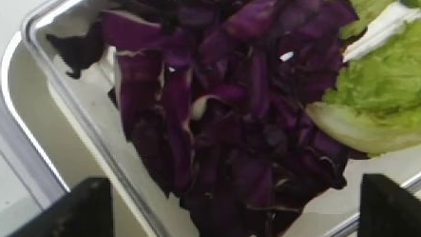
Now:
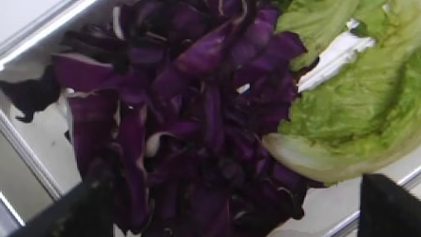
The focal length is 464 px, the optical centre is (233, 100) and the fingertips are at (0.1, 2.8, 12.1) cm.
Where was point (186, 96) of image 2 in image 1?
[233, 60]
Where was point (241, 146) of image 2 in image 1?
[285, 114]
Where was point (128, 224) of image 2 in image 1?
[172, 186]
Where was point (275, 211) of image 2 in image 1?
[314, 181]
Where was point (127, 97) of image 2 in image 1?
[172, 59]
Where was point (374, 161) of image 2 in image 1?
out of view
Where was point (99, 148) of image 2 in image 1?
[143, 109]
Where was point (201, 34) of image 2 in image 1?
out of view
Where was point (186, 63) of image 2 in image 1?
[235, 25]
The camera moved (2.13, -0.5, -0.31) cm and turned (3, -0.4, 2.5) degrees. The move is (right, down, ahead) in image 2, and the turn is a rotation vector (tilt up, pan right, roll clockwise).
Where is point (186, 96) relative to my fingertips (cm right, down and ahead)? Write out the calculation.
Match in image 1: (233, 60)
Lens distortion: small
With the camera's turn undone = (233, 60) rotated by (-3, 0.4, -2.5) degrees = (235, 84)
Shift in x = 235 - 186 = 49 px
Pixels from centre = 235 - 233 = 2 px
Depth = (focal length * move right - pixels from centre * move ahead) / shift = (464 * 2.13 - 2 * (-0.31)) / 49 = (988.32 - (-0.62)) / 49 = 988.94 / 49 = 20.2 cm
Right of the camera = (x - centre x) * depth / focal length = (186 - 233) * 20.2 / 464 = -2.0 cm
Down from the camera = (y - centre y) * depth / focal length = (96 - 100) * 20.2 / 464 = -0.2 cm
From the fingertips = (right, down, depth) - fingertips = (-2.0, -0.2, 20.2) - (0.1, 2.8, 12.1) = (-2.1, -3.0, 8.1) cm
Between the fingers? no
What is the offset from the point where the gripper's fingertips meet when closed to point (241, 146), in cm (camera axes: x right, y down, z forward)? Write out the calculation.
Match in image 1: (285, 114)
Lens distortion: small
With the camera's turn undone = (285, 114) rotated by (-3, 0.4, -2.5) degrees = (290, 136)
Shift in x = 290 - 241 = 49 px
Pixels from centre = 290 - 233 = 57 px
Depth = (focal length * move right - pixels from centre * move ahead) / shift = (464 * 2.13 - 57 * (-0.31)) / 49 = (988.32 - (-17.67)) / 49 = 1005.99 / 49 = 20.5 cm
Right of the camera = (x - centre x) * depth / focal length = (241 - 233) * 20.5 / 464 = 0.4 cm
Down from the camera = (y - centre y) * depth / focal length = (146 - 100) * 20.5 / 464 = 2.0 cm
From the fingertips = (right, down, depth) - fingertips = (0.4, 2.0, 20.5) - (0.1, 2.8, 12.1) = (0.3, -0.8, 8.4) cm
Between the fingers? no
